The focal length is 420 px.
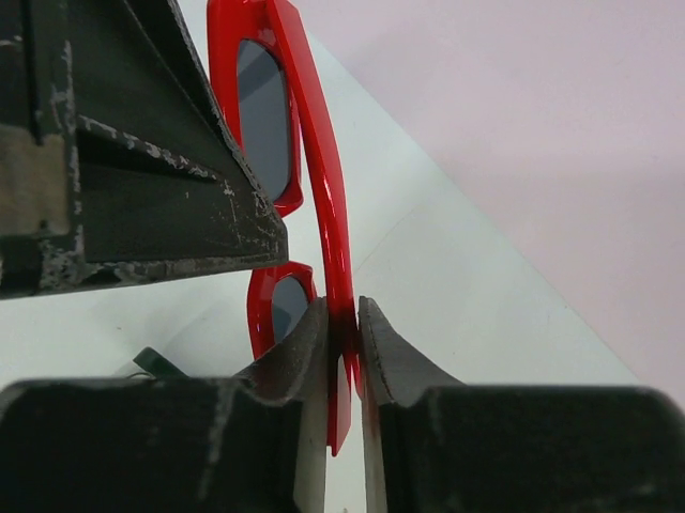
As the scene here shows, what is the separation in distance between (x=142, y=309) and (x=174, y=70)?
1.057ft

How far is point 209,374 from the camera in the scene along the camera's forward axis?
1.207 ft

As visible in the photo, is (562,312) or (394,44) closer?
(394,44)

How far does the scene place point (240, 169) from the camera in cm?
11.0

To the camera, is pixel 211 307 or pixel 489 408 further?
pixel 211 307

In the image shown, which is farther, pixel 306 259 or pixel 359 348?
pixel 306 259

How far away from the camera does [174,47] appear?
0.287 feet

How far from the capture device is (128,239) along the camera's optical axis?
7.7 cm

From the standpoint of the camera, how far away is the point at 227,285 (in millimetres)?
409

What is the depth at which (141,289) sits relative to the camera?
1.229 feet

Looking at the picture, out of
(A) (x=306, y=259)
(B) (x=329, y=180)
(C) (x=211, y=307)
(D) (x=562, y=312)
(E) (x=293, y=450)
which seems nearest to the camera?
(E) (x=293, y=450)

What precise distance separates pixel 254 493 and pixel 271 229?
83 mm

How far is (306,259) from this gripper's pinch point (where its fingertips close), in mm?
319

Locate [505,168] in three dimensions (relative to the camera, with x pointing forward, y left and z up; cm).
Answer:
(58.0, -22.0, 12.7)

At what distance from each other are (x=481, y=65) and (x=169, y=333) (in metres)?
0.476

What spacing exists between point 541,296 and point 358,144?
0.350 meters

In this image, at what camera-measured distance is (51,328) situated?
1.085 ft

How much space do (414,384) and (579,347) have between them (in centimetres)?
63.9

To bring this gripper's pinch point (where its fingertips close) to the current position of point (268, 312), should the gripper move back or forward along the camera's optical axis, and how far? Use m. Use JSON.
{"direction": "back", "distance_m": 0.018}

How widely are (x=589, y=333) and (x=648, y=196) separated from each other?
0.234 metres

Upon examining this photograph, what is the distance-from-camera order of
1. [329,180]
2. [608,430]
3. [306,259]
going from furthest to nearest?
[306,259], [329,180], [608,430]

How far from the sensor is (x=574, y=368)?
58.9cm

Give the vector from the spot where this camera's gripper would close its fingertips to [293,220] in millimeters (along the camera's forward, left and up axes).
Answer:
(329, 60, 61)

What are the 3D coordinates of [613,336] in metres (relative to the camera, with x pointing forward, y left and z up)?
(0.631, -0.406, -0.117)

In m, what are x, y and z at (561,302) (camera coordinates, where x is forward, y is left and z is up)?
(0.635, -0.327, -0.067)

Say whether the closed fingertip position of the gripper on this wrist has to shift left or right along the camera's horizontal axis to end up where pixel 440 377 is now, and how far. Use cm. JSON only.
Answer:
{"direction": "right", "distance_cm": 1.9}

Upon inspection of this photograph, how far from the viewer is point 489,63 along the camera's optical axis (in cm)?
51.6
